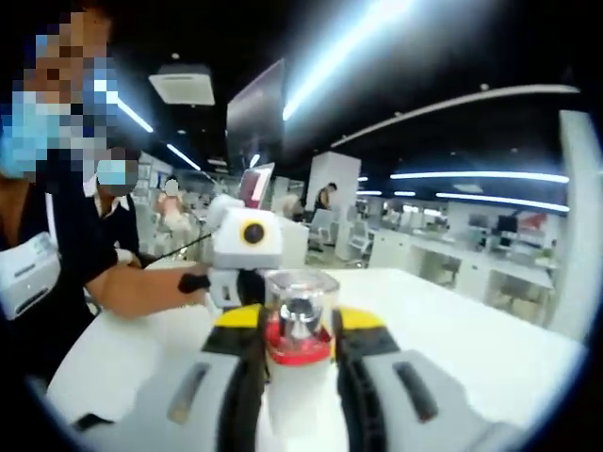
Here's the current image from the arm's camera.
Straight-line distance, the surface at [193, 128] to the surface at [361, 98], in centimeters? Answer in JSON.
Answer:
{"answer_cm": 388.1}
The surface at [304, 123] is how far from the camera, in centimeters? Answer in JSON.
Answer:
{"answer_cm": 380.9}
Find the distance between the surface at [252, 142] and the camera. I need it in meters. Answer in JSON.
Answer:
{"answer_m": 0.865}
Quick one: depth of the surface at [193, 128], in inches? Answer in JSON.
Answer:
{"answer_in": 155.6}
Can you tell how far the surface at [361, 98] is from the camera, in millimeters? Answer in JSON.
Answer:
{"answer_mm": 2501}
